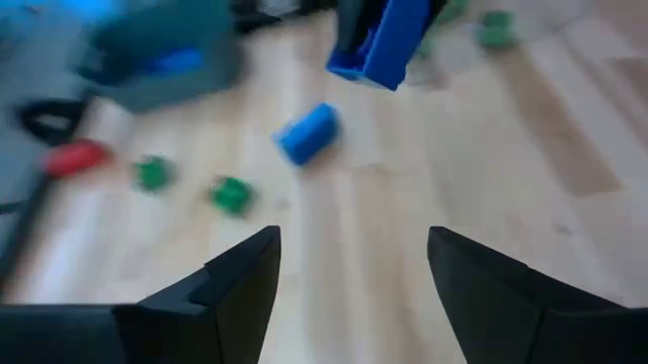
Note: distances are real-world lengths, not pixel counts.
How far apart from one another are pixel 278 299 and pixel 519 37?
1.252ft

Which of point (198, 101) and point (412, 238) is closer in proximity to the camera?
point (412, 238)

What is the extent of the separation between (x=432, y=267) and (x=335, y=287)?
6.88 inches

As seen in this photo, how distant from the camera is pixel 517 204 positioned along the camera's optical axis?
0.879 ft

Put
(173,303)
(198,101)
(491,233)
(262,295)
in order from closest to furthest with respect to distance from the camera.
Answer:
(173,303)
(262,295)
(491,233)
(198,101)

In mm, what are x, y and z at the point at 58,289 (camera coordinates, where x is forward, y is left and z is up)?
(327, 271, -106)

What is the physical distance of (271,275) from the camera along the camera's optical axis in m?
0.094

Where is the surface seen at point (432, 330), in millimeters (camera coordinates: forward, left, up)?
(233, -76, -104)

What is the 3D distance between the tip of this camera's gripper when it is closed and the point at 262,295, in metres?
0.037

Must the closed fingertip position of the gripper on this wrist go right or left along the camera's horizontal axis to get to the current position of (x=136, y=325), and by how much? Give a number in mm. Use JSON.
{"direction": "left", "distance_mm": 32}

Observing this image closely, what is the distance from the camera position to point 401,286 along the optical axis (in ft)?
0.835

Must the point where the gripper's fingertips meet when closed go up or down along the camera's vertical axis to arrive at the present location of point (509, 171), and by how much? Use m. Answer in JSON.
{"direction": "up", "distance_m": 0.031}

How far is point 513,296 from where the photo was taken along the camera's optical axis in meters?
0.065

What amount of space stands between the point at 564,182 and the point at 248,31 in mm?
466

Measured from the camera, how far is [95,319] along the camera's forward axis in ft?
0.114

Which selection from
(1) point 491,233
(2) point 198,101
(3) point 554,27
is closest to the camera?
(1) point 491,233

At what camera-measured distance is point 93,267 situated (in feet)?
1.091

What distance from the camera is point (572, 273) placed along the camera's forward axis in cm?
23.2

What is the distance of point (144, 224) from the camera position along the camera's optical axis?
1.139 feet

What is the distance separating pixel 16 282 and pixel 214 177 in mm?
234

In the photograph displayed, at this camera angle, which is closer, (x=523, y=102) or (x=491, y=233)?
(x=491, y=233)

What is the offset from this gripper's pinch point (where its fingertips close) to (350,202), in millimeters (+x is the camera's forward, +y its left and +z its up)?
(196, -12, 3)

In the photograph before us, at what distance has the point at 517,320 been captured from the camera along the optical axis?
6.5cm

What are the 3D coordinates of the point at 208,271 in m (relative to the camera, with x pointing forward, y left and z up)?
(0.072, 0.026, -0.019)

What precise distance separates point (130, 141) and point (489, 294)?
0.471m

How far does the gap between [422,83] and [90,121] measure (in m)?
0.467

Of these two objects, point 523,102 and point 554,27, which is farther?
point 554,27
